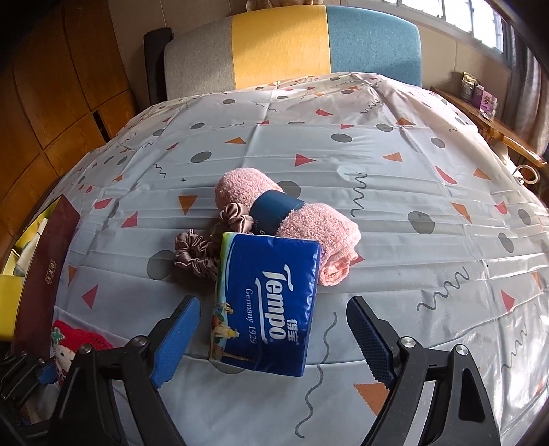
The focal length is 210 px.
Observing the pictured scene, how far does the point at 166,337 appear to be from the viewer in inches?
2.89

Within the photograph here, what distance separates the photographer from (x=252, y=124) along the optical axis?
1.149ft

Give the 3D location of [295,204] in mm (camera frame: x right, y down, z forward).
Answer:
(16, -25, 146)

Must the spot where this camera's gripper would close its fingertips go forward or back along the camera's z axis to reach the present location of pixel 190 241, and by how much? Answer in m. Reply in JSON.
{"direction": "forward", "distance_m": 0.028}

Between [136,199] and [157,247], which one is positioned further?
[136,199]

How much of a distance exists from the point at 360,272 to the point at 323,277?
0.118ft

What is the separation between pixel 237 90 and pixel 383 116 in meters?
0.592

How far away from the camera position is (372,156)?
0.233 meters

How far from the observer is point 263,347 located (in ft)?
0.315

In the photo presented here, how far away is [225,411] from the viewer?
94 millimetres

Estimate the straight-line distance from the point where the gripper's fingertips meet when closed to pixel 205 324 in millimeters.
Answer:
52

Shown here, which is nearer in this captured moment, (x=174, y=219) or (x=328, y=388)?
(x=328, y=388)

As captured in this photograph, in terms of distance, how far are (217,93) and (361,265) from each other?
1.905 feet

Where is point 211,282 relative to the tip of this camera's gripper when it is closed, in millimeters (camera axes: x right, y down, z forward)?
(-47, -4, 22)

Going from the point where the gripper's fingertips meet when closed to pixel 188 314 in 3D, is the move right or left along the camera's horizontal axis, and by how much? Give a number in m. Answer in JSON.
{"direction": "left", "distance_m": 0.044}

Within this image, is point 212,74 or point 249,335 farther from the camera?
point 212,74

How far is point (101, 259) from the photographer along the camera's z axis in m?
0.174

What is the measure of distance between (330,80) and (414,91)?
0.840 ft

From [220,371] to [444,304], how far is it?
0.554ft

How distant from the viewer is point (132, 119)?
2.092 feet

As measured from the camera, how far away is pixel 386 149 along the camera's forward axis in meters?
0.242

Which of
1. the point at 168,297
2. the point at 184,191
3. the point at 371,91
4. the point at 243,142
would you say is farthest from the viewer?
the point at 371,91

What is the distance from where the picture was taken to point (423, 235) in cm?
15.7

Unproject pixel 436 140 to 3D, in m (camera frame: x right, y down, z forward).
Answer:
(0.274, -0.167, 0.245)

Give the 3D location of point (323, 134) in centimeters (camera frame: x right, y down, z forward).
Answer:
(7.5, -15.6, 27.8)

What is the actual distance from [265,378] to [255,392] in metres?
0.011

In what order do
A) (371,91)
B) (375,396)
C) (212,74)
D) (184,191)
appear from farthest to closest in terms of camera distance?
(212,74) > (371,91) > (184,191) > (375,396)
